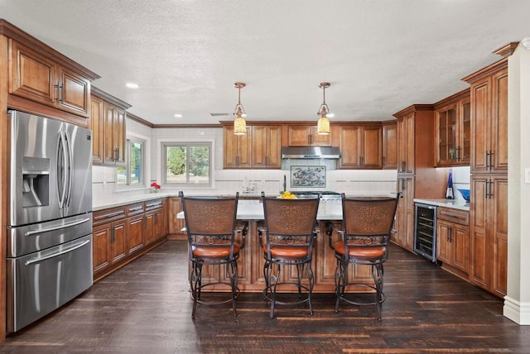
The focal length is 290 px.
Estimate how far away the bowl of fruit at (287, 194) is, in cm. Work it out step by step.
Opposite edges: (278, 197), (296, 197)
True span ~ 19.8 cm
Apparent span = 296 - 278 = 18 px
Depth = focal length * true span / apparent span = 290 * 19.8 / 18 = 319.0 cm
